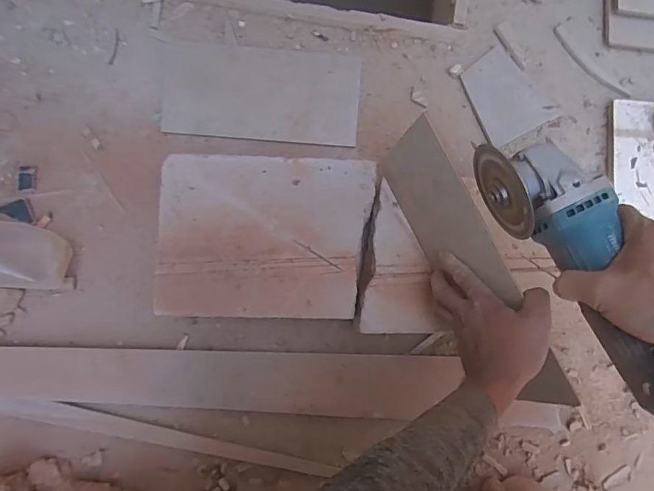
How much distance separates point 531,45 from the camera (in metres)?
0.649

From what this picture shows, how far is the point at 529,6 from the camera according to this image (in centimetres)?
65.5

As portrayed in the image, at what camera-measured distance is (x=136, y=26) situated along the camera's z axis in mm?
657

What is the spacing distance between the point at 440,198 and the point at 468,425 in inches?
9.00

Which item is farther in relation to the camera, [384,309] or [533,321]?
[384,309]

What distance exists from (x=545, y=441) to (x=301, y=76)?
604 mm

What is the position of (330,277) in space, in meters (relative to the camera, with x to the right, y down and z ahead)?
(0.006, 0.039, 0.545)

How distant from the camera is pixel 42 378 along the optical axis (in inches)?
23.13

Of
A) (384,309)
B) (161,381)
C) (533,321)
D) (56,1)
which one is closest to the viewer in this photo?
(533,321)

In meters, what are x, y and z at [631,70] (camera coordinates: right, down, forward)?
(0.465, -0.267, 0.643)

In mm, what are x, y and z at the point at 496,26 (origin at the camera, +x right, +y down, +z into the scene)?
(257, -332, 653)

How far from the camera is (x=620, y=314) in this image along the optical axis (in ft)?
1.012

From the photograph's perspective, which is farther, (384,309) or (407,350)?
(407,350)

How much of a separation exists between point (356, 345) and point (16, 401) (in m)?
0.434

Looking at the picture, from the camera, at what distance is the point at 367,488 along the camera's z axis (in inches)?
11.86

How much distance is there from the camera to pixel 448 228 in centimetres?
47.1

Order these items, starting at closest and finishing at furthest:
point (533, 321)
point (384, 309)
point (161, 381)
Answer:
point (533, 321), point (384, 309), point (161, 381)

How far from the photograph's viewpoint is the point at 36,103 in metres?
0.647

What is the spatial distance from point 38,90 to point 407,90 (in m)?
0.519

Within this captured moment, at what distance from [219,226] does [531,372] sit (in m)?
0.382

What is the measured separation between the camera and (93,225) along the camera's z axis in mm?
624

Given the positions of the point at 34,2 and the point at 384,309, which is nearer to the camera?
the point at 384,309

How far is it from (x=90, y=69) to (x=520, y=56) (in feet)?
2.044
